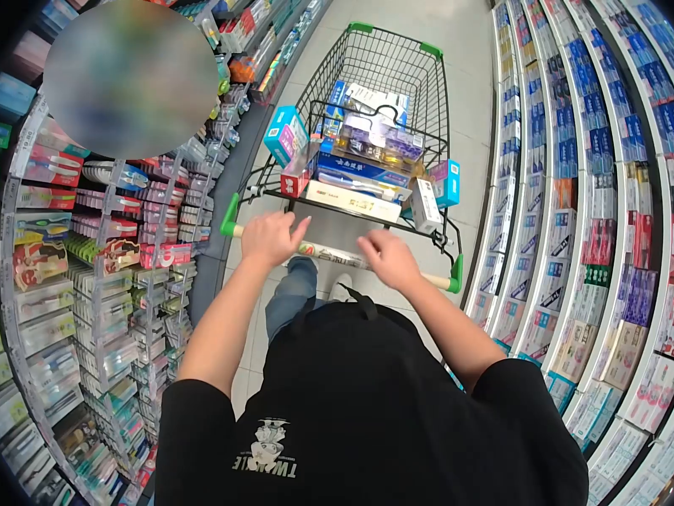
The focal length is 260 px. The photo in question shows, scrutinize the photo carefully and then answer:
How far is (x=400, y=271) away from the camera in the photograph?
1.478 ft

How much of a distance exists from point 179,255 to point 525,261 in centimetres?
160.5

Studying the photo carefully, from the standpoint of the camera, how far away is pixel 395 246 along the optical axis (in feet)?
1.51

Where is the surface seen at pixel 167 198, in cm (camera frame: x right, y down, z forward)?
(-55.9, -18.4, 70.7)

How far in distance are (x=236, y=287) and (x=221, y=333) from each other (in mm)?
96

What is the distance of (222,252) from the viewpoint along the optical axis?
128.3 centimetres

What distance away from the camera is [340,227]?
1.31 metres

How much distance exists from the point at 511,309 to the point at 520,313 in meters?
0.08

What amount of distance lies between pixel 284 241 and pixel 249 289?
0.11m

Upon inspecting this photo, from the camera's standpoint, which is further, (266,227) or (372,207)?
(372,207)

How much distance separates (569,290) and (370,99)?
1.12m

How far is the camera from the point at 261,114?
1.27m

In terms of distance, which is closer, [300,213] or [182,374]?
[182,374]

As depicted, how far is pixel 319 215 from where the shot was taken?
1295mm

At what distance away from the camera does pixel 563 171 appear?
843mm

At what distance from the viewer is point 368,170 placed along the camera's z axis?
577mm

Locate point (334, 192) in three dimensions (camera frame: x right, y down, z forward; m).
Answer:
(-0.007, -0.143, 0.599)

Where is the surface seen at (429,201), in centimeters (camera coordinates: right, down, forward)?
(21.7, -12.4, 58.0)

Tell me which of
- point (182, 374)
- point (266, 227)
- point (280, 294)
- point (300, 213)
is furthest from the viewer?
point (300, 213)

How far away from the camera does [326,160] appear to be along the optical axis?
1.894 feet

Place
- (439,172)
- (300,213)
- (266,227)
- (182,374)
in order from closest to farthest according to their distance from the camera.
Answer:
(182,374) → (266,227) → (439,172) → (300,213)

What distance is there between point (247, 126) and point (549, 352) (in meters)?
1.84

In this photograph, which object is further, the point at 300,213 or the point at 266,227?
the point at 300,213
